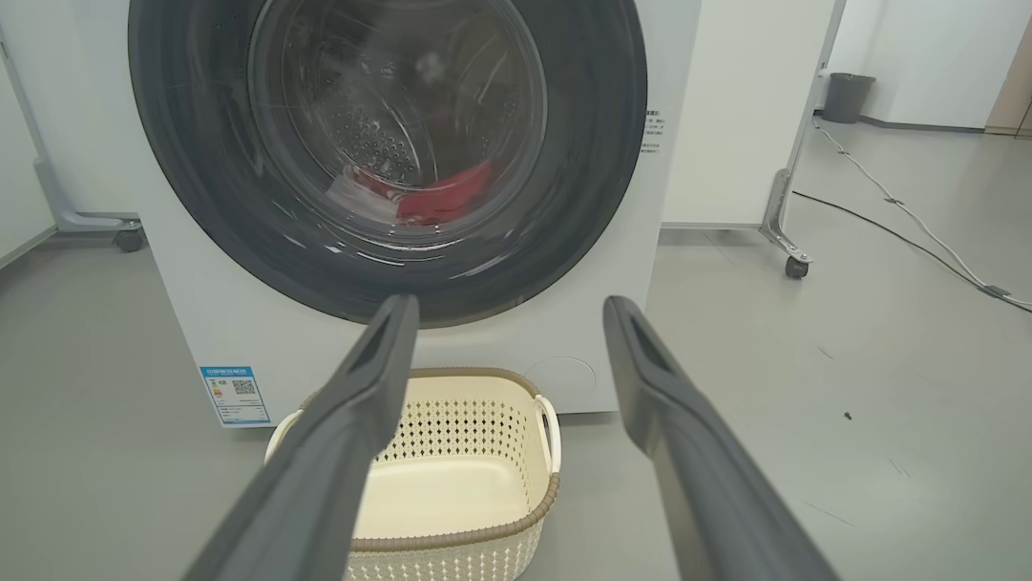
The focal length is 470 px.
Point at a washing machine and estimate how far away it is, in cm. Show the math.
Location: (389, 65)
Endpoints: (121, 161), (669, 161)
Apparent size = 669 − 121 = 548 px
Real size ≈ 57.8 cm
Depth = focal length × real size / apparent size = 470 × 57.8 / 548 = 49.6 cm
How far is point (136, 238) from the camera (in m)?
1.161
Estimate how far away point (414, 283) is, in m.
0.520
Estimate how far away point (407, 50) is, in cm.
49.1
